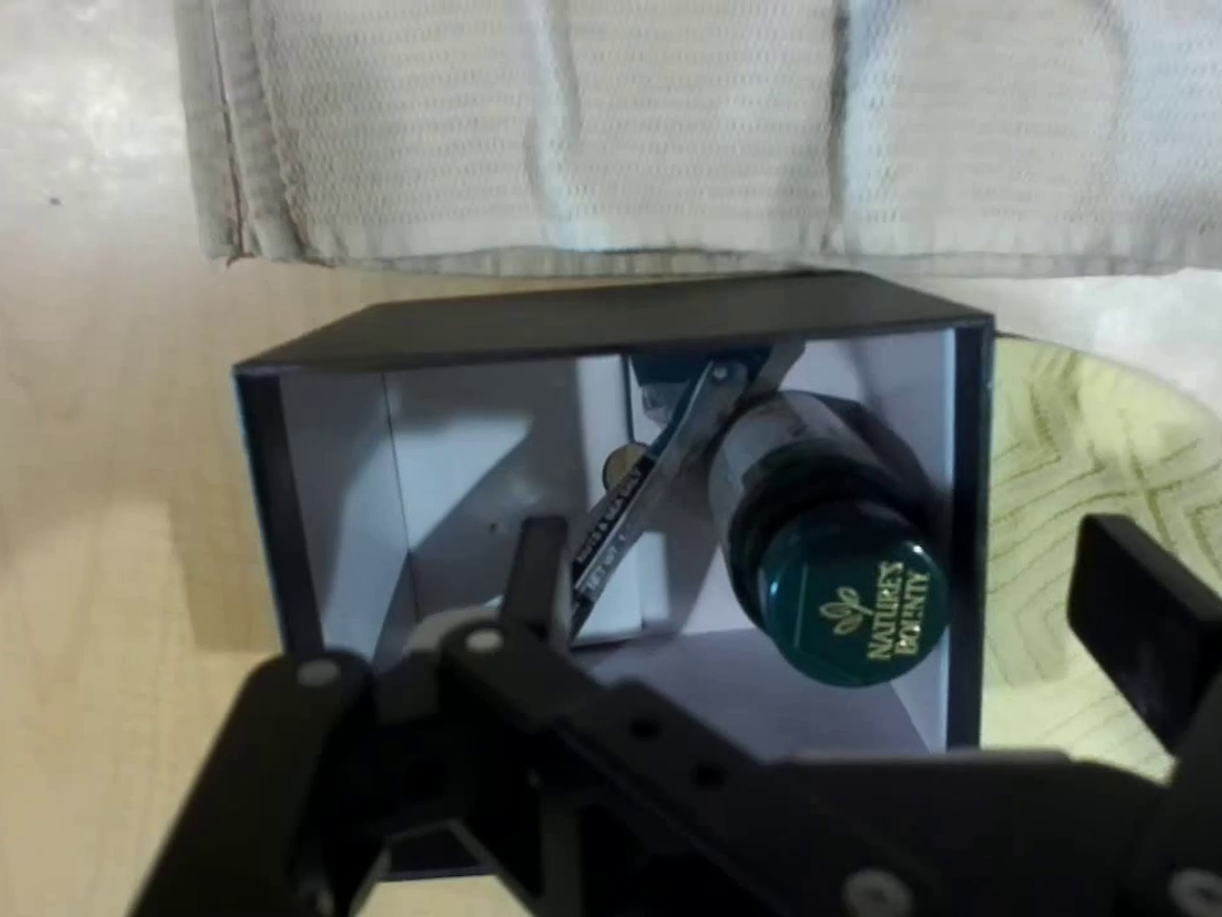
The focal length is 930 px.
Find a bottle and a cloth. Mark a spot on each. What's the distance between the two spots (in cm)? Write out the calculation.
Bottle: pixel (835, 571), depth ~ 19.6 cm
Cloth: pixel (1011, 138), depth ~ 27.1 cm
Gap across the image ~ 13.4 cm
Depth gap = 27.1 - 19.6 = 7.5 cm
Total distance = sqrt(gap across the image**2 + depth gap**2) = sqrt(13.4**2 + 7.5**2) = 15.4 cm
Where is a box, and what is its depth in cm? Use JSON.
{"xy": [439, 412], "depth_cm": 29.1}
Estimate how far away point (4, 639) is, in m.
0.312
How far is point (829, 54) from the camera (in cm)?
26.1
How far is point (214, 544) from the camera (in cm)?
30.5
